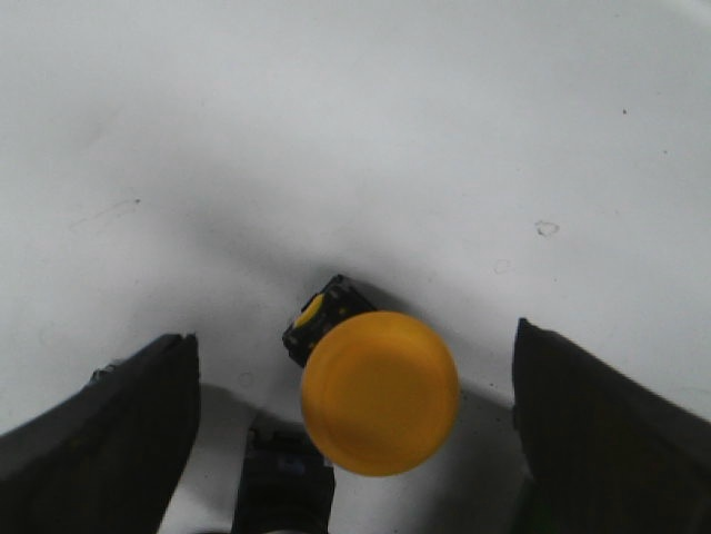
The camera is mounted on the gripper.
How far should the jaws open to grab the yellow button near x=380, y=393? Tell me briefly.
Maybe 1.5 inches.
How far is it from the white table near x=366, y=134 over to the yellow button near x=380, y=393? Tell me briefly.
Somewhere around 4.2 inches.
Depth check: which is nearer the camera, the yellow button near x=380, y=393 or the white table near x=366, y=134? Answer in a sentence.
The yellow button is nearer the lens.
